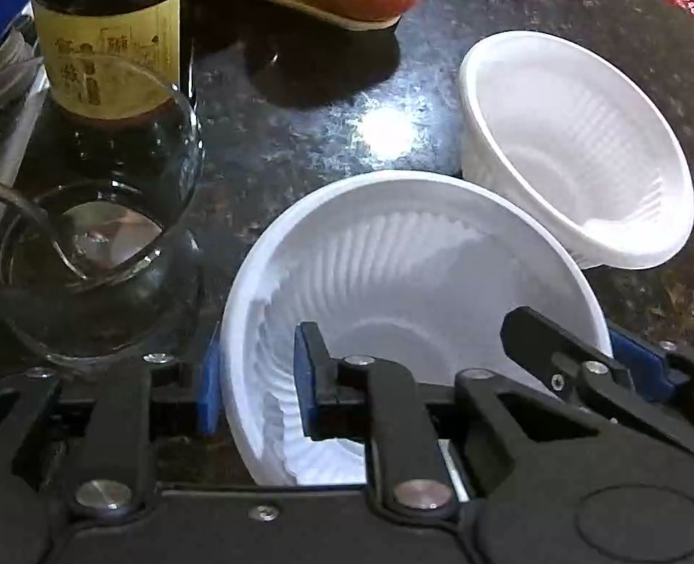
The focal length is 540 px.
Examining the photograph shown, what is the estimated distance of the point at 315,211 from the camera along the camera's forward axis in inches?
6.64

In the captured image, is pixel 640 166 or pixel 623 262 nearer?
pixel 623 262

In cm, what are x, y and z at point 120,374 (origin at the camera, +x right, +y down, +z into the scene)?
(-4.0, 1.8, 9.0)

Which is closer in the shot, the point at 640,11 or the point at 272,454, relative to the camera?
the point at 272,454

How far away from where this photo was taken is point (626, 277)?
0.917ft

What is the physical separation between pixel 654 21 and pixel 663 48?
51 millimetres

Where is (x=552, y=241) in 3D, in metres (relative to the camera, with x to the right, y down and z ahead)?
(0.073, -0.012, 0.182)

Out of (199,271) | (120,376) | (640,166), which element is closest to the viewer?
(120,376)

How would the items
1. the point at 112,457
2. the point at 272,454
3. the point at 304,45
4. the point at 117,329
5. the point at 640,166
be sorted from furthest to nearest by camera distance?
1. the point at 304,45
2. the point at 640,166
3. the point at 117,329
4. the point at 272,454
5. the point at 112,457

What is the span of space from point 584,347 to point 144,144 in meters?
0.18

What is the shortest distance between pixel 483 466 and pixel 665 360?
109 mm

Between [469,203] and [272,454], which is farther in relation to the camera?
[469,203]

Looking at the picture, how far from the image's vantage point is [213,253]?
227 mm

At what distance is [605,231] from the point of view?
0.811 ft

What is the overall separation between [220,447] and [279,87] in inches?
7.35

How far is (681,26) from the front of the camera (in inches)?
18.25

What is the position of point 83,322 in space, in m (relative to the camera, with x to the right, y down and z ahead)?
(-0.092, 0.016, 0.176)

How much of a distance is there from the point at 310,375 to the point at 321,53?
23.6 cm

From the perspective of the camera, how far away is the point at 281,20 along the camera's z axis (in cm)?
30.0

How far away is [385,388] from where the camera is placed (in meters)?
0.10

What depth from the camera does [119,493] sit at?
0.197 ft

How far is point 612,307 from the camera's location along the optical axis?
268mm

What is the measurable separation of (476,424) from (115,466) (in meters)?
0.06
